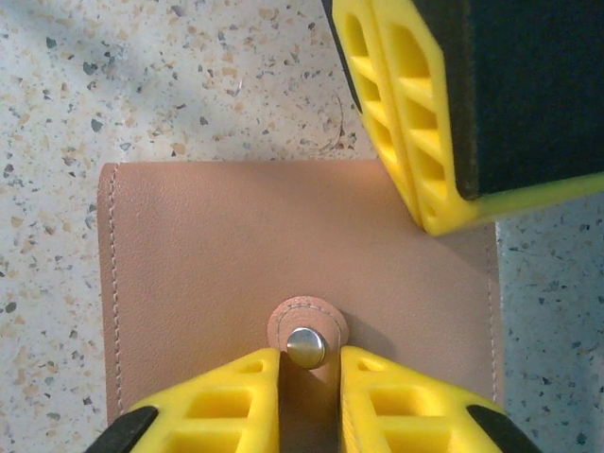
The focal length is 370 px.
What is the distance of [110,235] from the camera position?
9.5 centimetres

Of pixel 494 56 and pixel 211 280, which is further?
pixel 211 280

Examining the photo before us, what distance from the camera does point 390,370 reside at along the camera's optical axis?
76 mm

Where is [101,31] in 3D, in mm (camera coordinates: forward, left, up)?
(108, 59, 57)

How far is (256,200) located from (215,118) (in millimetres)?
32

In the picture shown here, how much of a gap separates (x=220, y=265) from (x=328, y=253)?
0.03m

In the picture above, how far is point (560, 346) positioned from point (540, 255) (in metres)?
0.03

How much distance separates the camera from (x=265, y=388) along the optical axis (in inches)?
2.72

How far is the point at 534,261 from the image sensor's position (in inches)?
4.61

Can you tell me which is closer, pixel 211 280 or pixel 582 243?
pixel 211 280

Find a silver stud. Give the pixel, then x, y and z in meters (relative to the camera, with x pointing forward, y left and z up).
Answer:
(305, 346), at (0.088, -0.001, -0.029)

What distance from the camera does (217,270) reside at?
9.5 centimetres

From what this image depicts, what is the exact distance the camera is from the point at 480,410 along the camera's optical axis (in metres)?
0.06

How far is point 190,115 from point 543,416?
0.15 metres

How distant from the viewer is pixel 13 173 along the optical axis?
10.7cm

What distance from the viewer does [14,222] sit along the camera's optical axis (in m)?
0.11

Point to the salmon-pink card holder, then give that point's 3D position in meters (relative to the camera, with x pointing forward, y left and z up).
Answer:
[227, 245], at (0.095, 0.019, -0.005)

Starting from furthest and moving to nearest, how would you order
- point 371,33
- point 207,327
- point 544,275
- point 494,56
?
point 544,275
point 207,327
point 371,33
point 494,56

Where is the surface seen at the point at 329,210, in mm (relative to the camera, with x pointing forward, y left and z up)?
(96, -7, 4)
